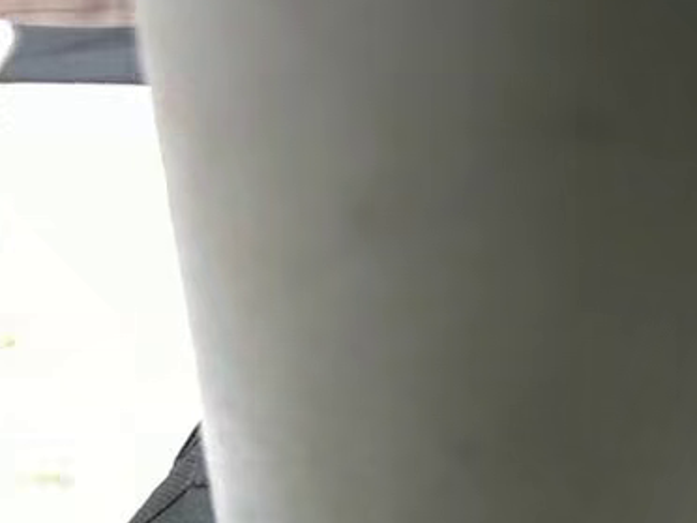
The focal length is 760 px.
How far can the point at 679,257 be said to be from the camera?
4.2cm

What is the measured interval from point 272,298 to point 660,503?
0.029m

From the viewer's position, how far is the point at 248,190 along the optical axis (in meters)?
0.049

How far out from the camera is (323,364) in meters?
0.051

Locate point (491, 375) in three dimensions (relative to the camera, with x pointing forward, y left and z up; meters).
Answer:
(0.047, -0.009, -0.007)

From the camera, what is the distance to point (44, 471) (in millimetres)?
246

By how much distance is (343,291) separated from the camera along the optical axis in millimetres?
48

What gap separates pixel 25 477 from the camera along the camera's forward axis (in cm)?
24.4

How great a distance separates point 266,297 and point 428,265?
0.012 metres

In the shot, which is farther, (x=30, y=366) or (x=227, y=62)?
(x=30, y=366)

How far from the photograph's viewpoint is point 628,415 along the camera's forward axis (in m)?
0.046

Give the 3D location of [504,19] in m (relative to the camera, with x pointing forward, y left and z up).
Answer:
(0.040, -0.008, 0.013)

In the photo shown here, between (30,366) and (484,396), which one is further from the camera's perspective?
(30,366)

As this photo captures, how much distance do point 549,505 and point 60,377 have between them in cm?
25.8

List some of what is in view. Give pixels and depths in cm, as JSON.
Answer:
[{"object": "upright table leg", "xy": [525, 209], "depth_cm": 4.3}]

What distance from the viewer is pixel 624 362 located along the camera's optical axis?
0.045 meters
